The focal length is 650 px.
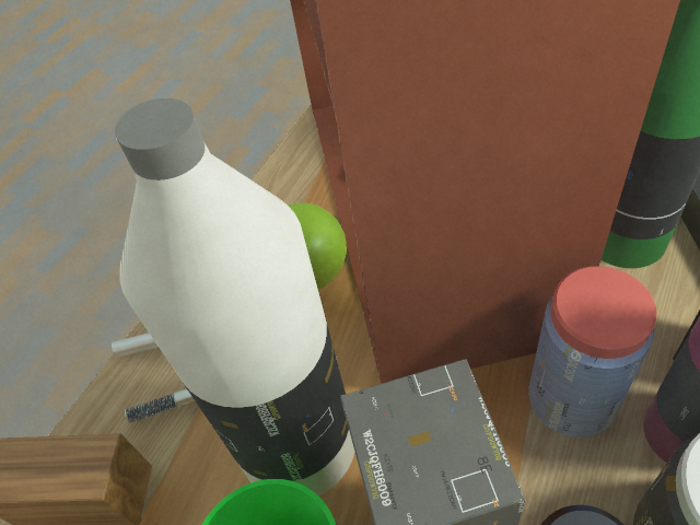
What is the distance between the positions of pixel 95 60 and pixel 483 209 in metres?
2.305

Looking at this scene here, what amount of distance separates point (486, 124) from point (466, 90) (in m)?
0.026

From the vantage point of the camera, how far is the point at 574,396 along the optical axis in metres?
0.421

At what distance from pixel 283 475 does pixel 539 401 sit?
0.188m

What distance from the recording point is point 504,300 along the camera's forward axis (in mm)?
449

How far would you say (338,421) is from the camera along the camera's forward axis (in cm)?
42.5

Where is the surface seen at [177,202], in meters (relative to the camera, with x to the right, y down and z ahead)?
(-0.069, -0.024, 0.265)

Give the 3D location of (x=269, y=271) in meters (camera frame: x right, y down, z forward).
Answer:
(-0.035, 0.004, 0.291)

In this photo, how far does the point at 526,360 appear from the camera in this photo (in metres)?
0.516

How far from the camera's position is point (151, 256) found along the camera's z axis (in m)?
0.279

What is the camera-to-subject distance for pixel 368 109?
0.986ft

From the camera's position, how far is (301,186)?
0.669 metres

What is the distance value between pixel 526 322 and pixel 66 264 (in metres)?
1.556

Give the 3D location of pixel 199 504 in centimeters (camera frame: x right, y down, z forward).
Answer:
(-10.8, 17.5, 47.7)

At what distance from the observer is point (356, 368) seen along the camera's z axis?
1.741 feet

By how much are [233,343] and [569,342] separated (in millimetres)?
207

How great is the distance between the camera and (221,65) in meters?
2.251
